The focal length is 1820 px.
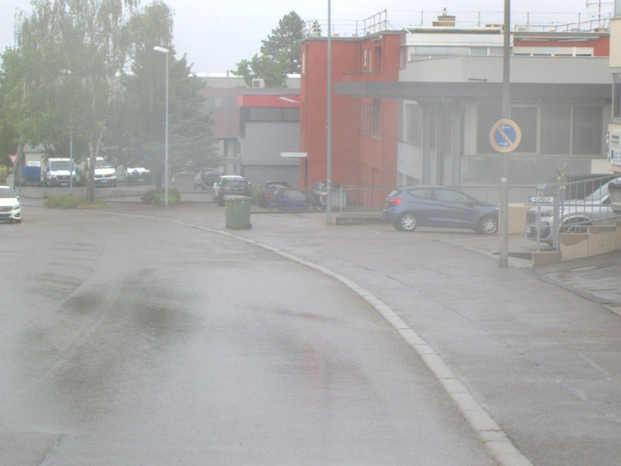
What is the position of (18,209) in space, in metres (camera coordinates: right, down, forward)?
(-12.09, -0.98, 75.29)

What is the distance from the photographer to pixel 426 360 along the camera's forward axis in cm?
1642

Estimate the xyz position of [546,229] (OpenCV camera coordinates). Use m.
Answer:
(5.14, -0.09, 39.81)

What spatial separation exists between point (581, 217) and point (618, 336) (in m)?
21.2

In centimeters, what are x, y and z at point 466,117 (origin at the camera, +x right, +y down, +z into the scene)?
(633, -468, 7432)

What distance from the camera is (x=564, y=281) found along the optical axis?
2891 cm

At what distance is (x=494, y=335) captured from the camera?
729 inches

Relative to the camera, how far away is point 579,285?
89.2ft

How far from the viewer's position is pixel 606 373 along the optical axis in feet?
47.6

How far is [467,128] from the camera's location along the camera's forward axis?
74359 millimetres

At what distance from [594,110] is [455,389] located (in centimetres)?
5791

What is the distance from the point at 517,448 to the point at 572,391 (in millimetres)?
2757

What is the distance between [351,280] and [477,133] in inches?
1655

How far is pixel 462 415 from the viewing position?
12.6 meters

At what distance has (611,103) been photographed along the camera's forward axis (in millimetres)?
70697

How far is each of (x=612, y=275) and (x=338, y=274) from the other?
15.9ft

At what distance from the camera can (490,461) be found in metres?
10.6
